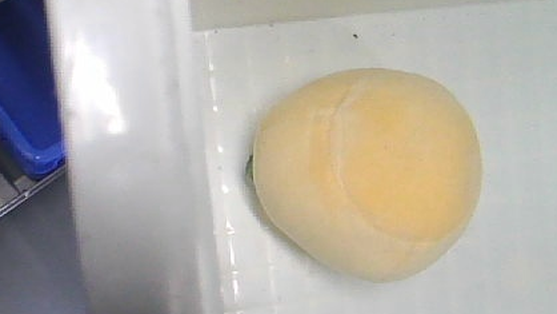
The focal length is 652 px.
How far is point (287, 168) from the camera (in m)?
0.252
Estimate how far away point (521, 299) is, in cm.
31.7
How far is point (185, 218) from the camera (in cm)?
7.3
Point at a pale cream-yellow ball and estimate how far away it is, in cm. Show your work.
Location: (371, 171)
Opposite edges: (251, 153), (479, 192)
Span in pixels = sqrt((479 - 251)**2 + (192 - 153)**2) = 231 px
True span ~ 9.5 cm
Distance = focal length * true span / span in pixels = 652 * 9.5 / 231 = 26.8 cm
